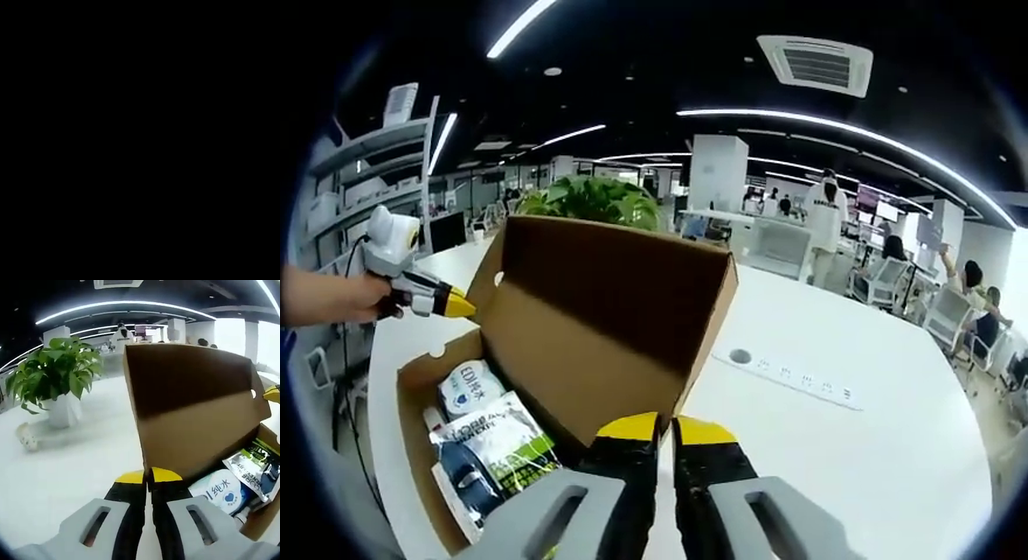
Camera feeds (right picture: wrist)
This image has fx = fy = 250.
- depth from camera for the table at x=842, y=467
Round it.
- It's about 20 centimeters away.
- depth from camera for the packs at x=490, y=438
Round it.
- It's about 16 centimeters away.
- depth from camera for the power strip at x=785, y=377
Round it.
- It's about 37 centimeters away.
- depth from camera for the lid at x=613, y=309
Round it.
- It's about 18 centimeters away.
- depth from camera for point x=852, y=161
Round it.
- It's about 375 centimeters away.
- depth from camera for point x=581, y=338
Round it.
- It's about 19 centimeters away.
